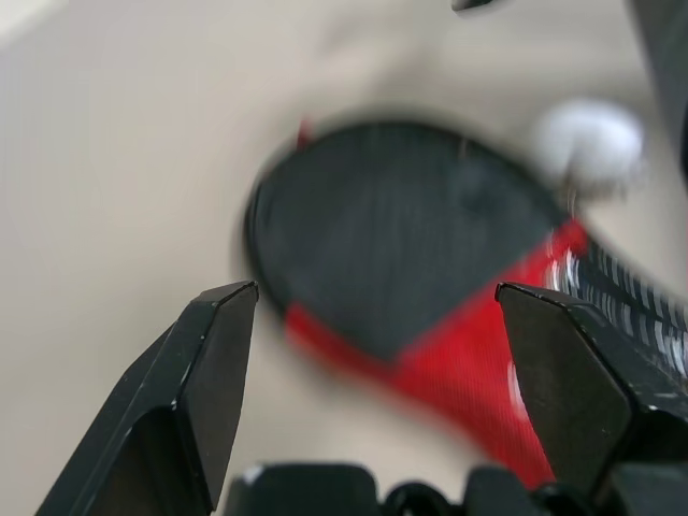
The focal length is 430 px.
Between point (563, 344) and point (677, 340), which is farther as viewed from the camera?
point (677, 340)

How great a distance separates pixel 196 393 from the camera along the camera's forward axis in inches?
2.48

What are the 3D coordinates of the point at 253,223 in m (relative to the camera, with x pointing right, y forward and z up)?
(-0.049, 0.228, 0.020)

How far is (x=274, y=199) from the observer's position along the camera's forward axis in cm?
23.8

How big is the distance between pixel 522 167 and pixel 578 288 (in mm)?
84

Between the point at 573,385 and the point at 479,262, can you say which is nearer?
the point at 573,385

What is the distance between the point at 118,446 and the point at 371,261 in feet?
0.549

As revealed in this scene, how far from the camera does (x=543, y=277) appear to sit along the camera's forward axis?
207 mm

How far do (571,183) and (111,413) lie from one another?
0.884 ft

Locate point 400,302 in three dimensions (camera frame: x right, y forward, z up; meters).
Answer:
(0.026, 0.199, -0.020)

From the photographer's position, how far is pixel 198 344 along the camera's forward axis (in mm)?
68

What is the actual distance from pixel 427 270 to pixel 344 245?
0.044 m

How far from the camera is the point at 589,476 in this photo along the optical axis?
0.219 ft

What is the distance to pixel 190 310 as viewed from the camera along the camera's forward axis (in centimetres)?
7.6

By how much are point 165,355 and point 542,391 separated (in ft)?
0.228

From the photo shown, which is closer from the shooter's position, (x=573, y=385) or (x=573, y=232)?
(x=573, y=385)

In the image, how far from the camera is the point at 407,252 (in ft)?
0.714

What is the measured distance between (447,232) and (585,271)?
0.231ft

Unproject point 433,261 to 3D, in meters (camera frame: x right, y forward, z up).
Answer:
(0.045, 0.213, -0.001)

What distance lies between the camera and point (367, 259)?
0.707 feet

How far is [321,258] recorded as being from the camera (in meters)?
0.217
